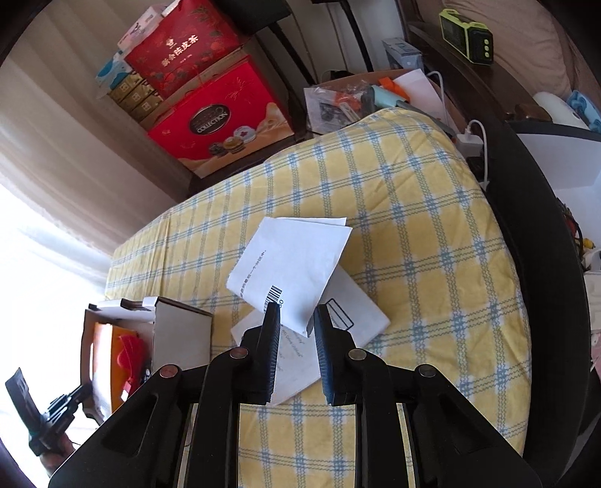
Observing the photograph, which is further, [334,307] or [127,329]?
[127,329]

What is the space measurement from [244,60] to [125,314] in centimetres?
52.9

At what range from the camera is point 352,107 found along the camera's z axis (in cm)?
47.6

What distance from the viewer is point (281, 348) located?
162 millimetres

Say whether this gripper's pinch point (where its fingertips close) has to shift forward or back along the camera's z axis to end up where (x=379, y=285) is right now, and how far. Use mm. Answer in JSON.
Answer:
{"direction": "forward", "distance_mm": 26}

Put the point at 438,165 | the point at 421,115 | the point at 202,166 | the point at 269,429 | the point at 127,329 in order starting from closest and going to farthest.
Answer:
the point at 269,429
the point at 438,165
the point at 421,115
the point at 127,329
the point at 202,166

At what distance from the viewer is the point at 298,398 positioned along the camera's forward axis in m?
0.144

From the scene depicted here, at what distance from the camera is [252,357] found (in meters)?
0.075

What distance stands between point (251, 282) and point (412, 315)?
109mm

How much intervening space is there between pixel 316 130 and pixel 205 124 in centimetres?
28.0

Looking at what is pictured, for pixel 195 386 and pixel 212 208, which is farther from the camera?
pixel 212 208

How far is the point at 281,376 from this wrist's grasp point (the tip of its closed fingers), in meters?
0.063

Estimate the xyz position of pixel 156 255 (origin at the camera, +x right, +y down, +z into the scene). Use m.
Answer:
(-0.200, 0.009, 0.291)

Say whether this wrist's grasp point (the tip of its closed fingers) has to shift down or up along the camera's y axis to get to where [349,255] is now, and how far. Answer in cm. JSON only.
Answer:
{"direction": "up", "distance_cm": 3.2}

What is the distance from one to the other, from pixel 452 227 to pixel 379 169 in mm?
86

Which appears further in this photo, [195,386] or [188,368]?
[188,368]

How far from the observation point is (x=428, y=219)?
0.157 m

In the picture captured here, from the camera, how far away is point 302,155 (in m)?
0.234

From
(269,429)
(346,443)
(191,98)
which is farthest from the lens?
(191,98)

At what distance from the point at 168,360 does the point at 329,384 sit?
0.448ft

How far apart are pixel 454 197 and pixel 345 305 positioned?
12.3cm

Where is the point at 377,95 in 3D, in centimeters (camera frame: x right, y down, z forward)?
(19.6, -36.5, 43.5)

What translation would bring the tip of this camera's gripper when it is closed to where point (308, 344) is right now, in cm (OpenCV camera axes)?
(0.9, 3.1, 2.6)

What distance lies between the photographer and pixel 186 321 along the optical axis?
17.2cm

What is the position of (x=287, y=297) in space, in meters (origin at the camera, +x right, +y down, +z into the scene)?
(-0.004, 0.028, 0.131)

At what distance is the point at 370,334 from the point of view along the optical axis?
13.8cm

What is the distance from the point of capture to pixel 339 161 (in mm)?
216
